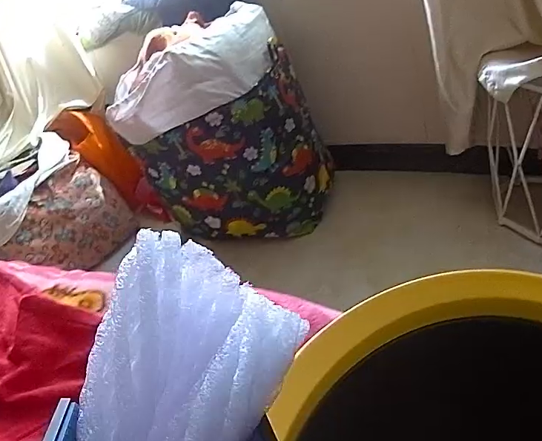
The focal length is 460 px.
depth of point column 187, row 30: 112.6 cm.
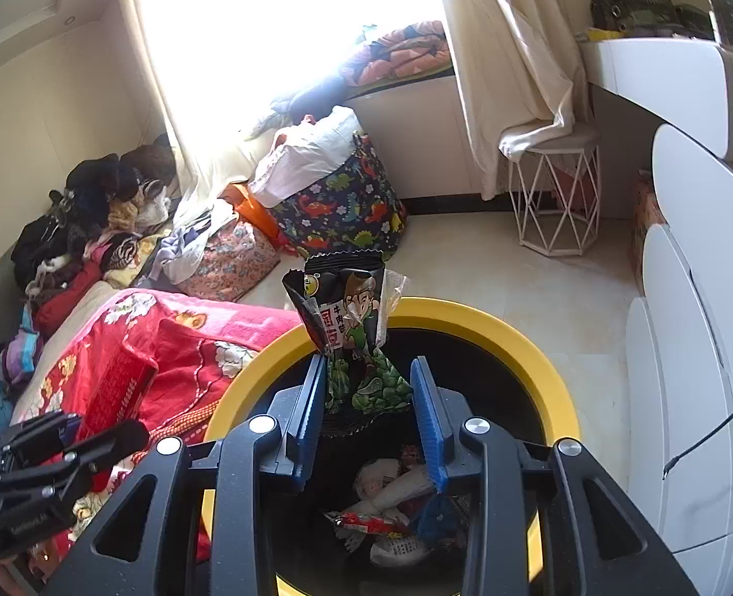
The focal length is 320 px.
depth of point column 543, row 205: 115.7 cm.
